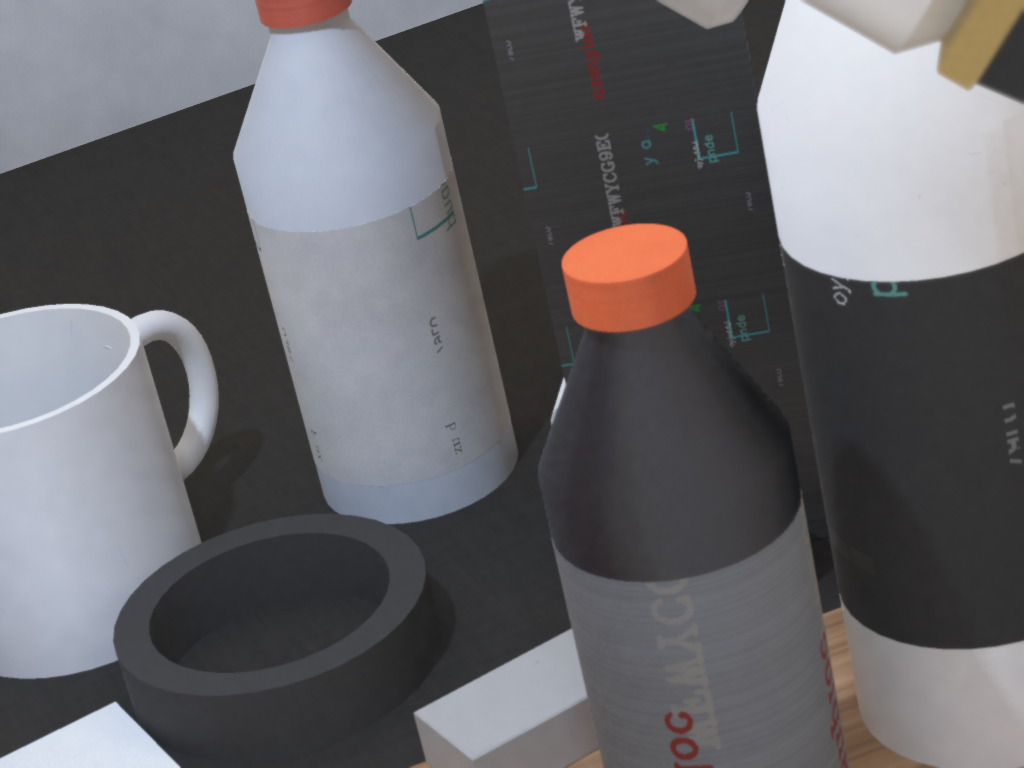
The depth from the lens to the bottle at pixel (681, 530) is 65 cm.
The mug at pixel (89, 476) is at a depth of 86 cm.
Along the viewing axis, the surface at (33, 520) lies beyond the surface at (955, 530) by 15 cm.
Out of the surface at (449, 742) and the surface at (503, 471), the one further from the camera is the surface at (503, 471).
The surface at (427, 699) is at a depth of 83 cm.
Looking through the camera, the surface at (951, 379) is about 69 cm away.
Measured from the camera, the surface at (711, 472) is 65 cm away.
